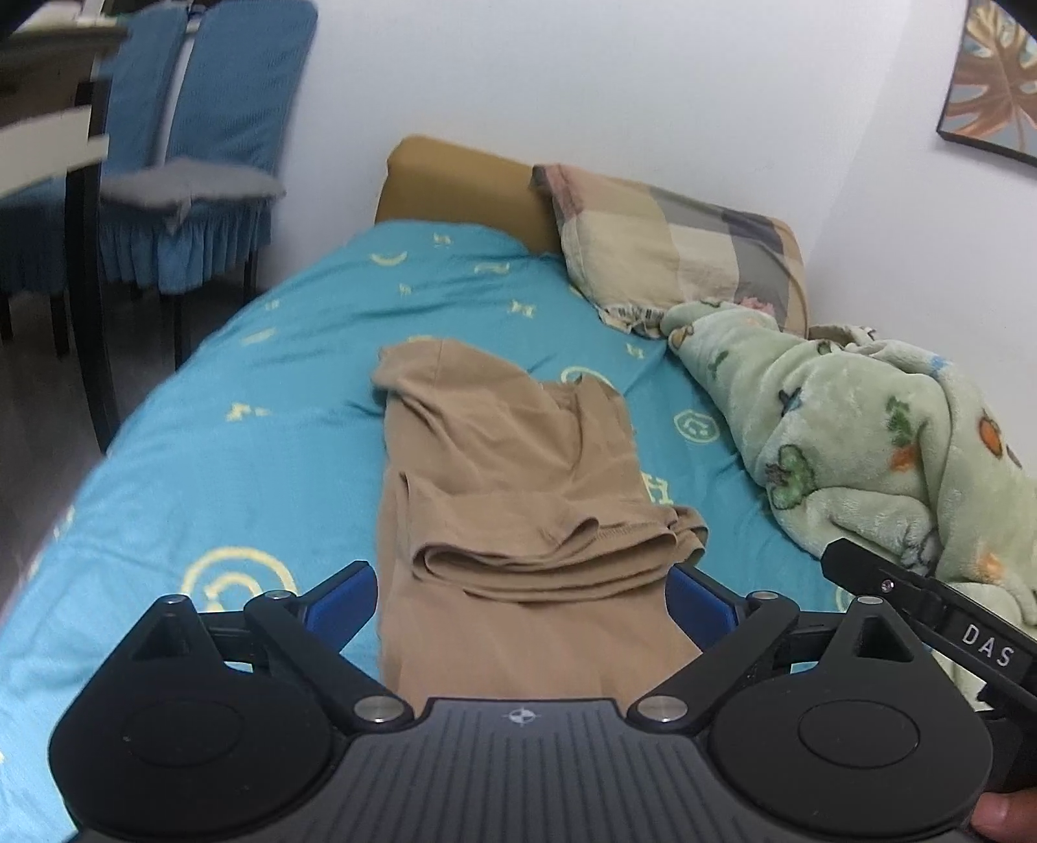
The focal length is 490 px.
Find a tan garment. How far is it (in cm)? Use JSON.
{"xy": [527, 551], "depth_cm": 27.6}
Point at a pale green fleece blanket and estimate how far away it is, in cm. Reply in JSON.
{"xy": [873, 443], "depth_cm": 42.3}
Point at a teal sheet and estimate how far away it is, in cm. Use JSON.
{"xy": [243, 481], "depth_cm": 29.8}
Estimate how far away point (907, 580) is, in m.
0.135
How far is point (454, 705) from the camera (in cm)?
6.0
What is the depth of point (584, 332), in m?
0.709
